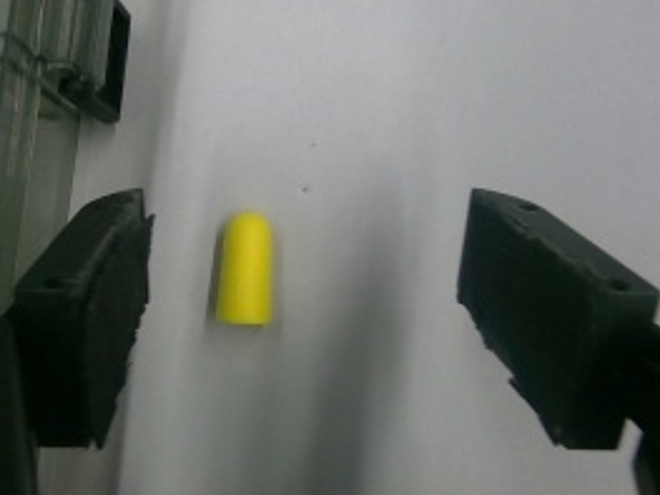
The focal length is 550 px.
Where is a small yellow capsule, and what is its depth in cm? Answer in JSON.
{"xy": [244, 285], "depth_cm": 11.8}
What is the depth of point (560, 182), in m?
0.132
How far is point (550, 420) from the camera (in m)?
0.070
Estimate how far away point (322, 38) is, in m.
0.137
